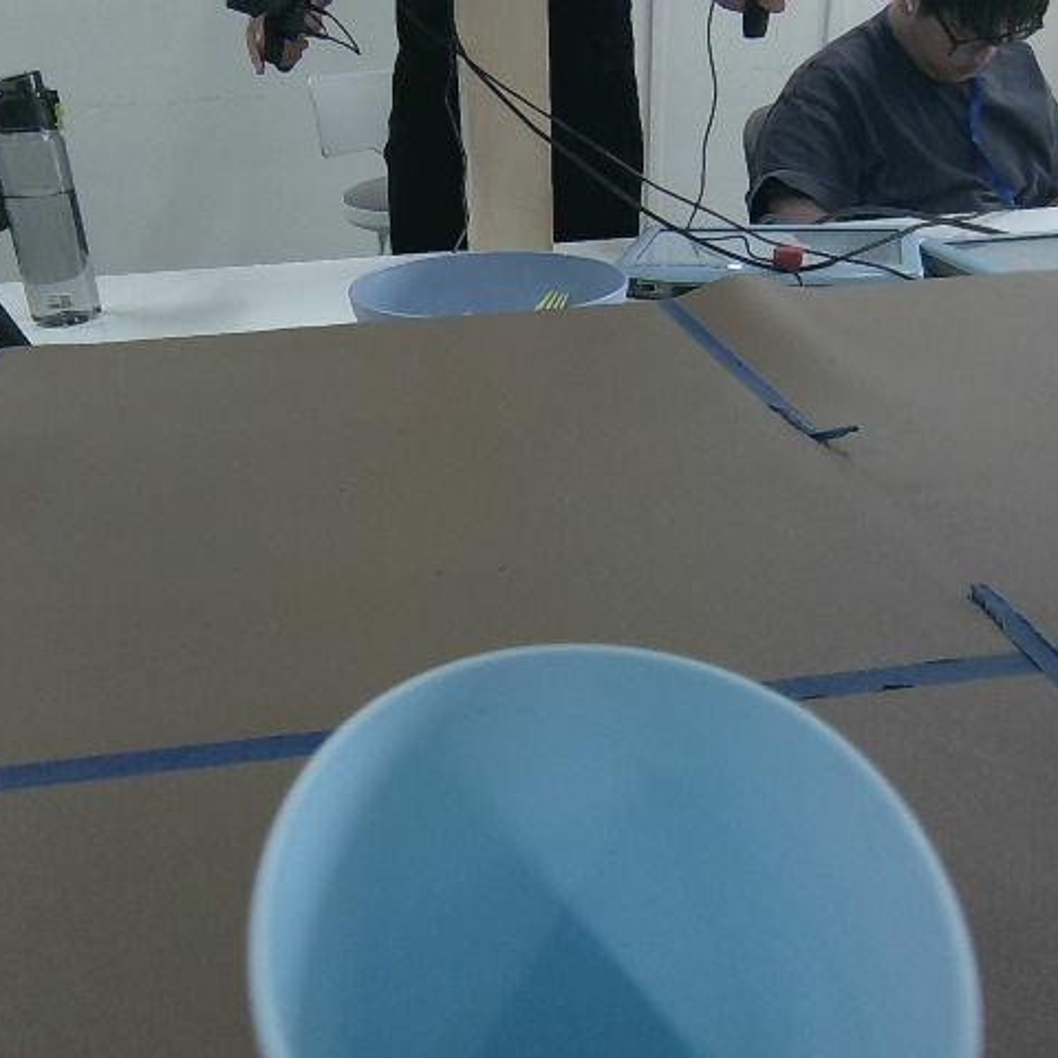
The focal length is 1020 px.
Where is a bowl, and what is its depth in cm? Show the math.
Location: (477, 281)
Endpoints: (349, 291), (619, 273)
Apparent span = √((619 - 349)² + (291 - 273)²) = 271 px
Physical span ≈ 19.7 cm
Depth = focal length × physical span / apparent span = 1020 × 19.7 / 271 = 74.1 cm
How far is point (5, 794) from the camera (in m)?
0.26
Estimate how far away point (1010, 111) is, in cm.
152.3
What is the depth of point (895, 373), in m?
0.50
